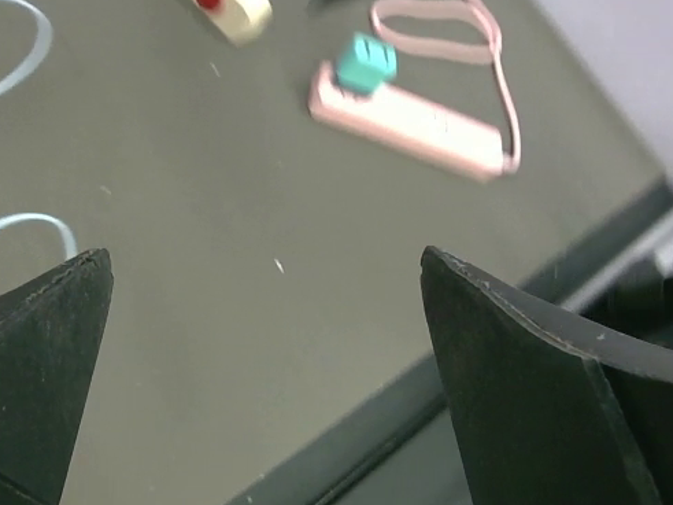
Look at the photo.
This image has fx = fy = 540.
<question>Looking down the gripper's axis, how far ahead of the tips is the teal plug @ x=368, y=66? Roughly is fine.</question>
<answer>29 cm</answer>
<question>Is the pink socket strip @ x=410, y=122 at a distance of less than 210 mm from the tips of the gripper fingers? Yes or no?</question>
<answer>no</answer>
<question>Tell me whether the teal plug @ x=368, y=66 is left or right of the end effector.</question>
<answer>right</answer>
